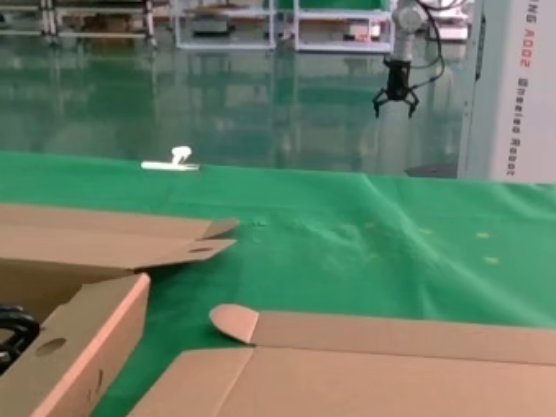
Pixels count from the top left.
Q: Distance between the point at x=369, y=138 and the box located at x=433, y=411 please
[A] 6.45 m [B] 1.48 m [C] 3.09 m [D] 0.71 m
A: C
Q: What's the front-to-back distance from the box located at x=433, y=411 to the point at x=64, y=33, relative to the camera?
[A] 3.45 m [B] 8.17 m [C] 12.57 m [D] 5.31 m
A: D
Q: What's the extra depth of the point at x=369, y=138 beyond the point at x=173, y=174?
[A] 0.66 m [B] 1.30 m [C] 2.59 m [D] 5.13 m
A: C
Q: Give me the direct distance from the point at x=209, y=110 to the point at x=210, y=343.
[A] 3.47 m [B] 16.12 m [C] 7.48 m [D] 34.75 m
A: A
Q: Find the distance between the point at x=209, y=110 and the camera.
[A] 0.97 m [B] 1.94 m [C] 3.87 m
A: C
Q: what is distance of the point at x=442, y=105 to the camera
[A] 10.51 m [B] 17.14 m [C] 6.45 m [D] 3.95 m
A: D
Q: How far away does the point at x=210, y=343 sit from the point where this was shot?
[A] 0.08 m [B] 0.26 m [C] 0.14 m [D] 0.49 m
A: D
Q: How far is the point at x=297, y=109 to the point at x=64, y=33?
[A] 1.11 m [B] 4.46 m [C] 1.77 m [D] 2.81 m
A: D
